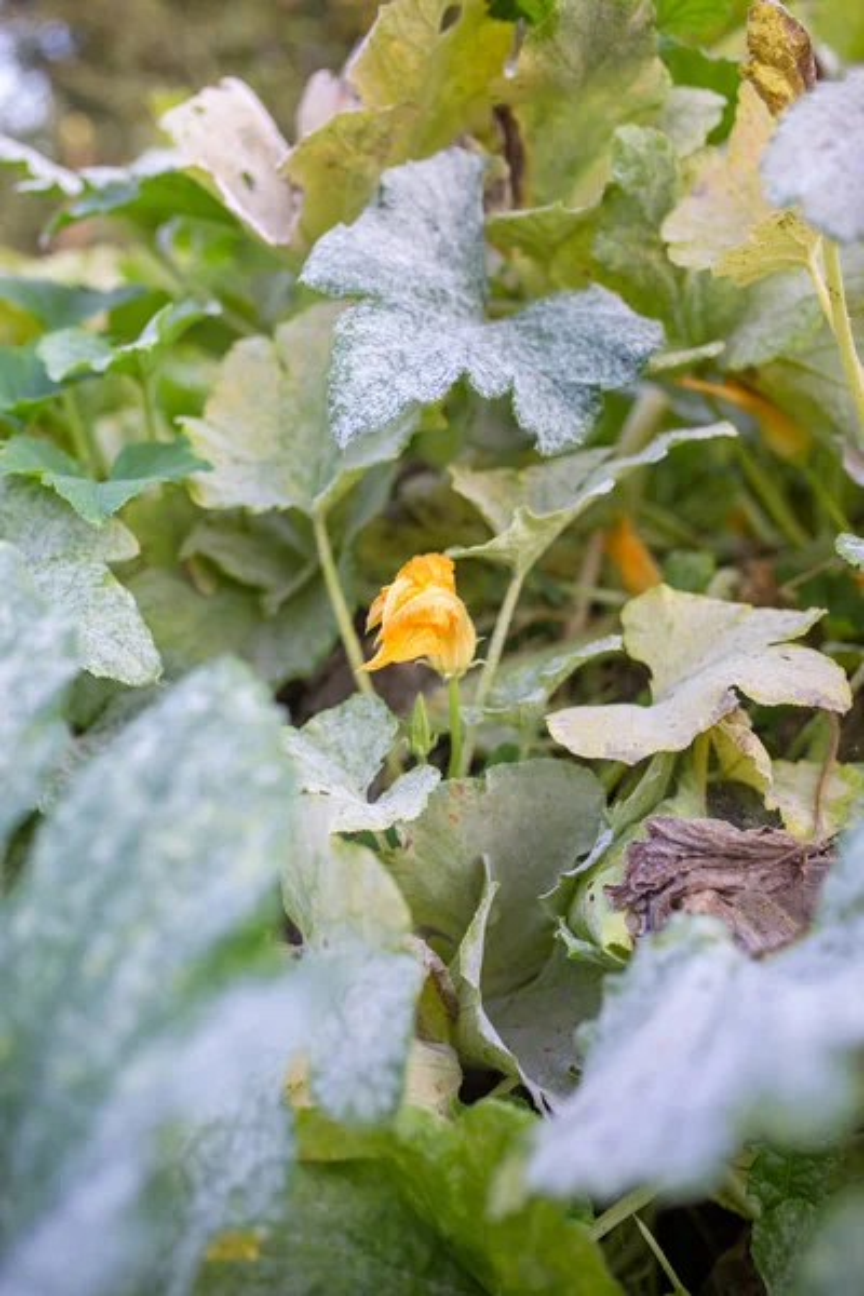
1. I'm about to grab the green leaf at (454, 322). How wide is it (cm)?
roughly 21.4 centimetres
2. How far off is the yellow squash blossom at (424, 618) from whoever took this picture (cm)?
roughly 107.8 centimetres
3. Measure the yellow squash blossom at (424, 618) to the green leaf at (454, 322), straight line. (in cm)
roughly 22.4 centimetres
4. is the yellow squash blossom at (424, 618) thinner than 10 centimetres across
yes
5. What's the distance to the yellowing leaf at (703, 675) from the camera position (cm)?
roughly 111.0 centimetres
